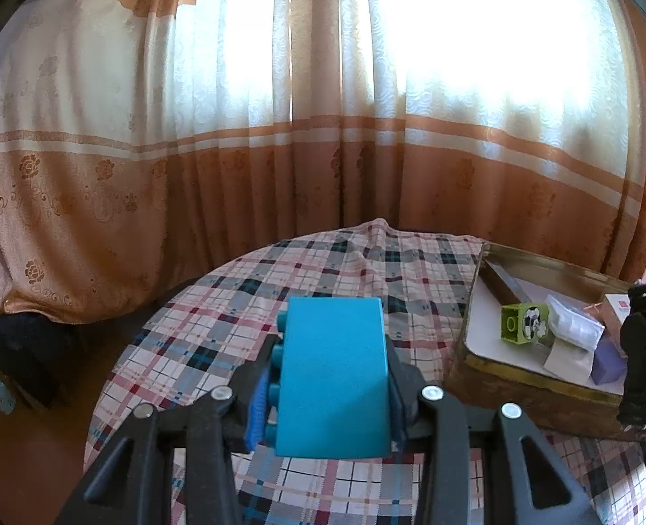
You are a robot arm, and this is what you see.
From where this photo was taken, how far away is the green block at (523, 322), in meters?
Close to 0.179 m.
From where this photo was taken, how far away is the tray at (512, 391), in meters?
Close to 0.133 m.
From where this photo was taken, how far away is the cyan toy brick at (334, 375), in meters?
Close to 0.088 m.
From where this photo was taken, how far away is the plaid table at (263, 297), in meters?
Close to 0.285 m.
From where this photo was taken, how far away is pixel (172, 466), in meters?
Close to 0.055 m.
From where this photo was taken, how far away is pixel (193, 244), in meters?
Close to 1.175 m.
